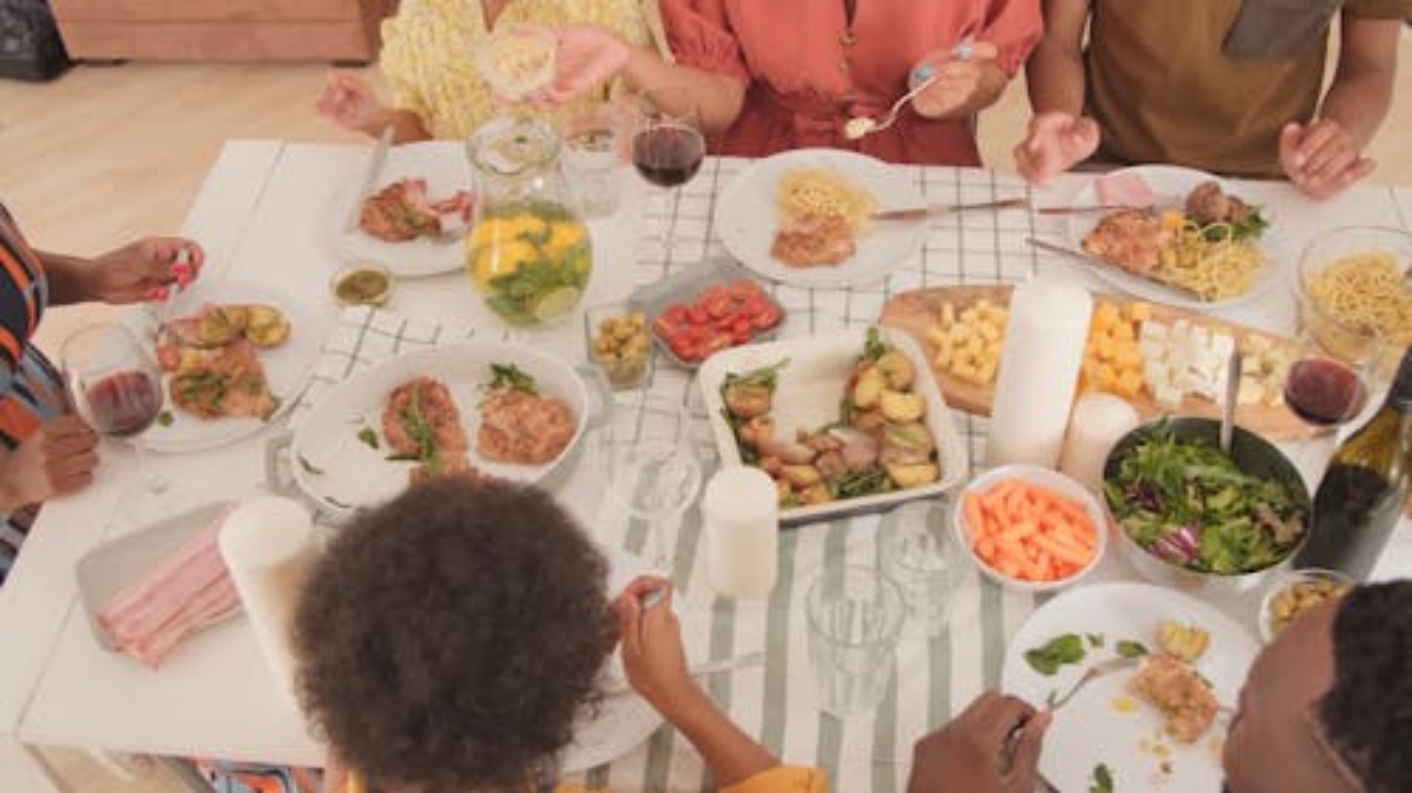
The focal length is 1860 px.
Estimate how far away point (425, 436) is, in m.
2.063
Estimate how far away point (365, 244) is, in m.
2.333
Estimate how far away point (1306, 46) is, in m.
2.570
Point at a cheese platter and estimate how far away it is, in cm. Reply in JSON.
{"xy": [1114, 354], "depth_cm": 211.0}
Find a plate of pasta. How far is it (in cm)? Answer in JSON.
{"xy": [1176, 238], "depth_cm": 228.4}
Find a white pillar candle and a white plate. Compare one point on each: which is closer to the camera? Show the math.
White pillar candle: pixel (269, 574), depth ≈ 174.7 cm
White plate: pixel (368, 399), depth ≈ 210.7 cm
Comparison: 174.7 < 210.7
Closer: white pillar candle
